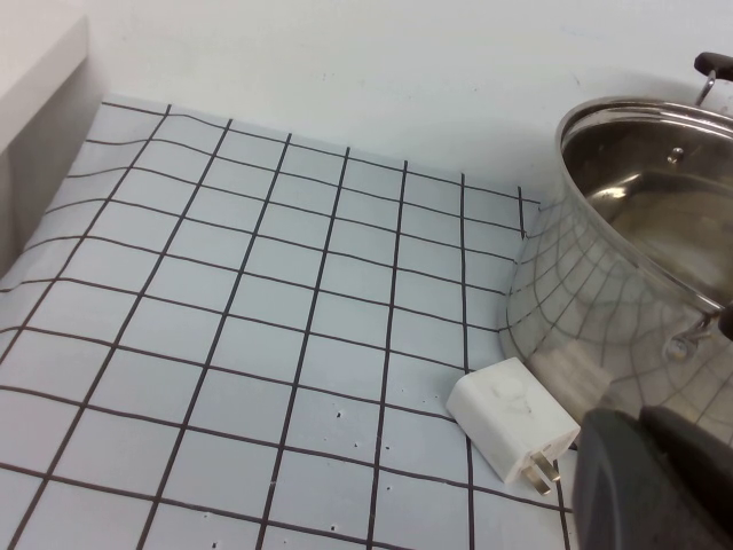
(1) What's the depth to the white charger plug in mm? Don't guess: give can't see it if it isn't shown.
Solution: ~354 millimetres
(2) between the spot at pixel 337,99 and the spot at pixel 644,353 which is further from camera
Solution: the spot at pixel 337,99
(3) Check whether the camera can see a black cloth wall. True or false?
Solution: false
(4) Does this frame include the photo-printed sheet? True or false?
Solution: false
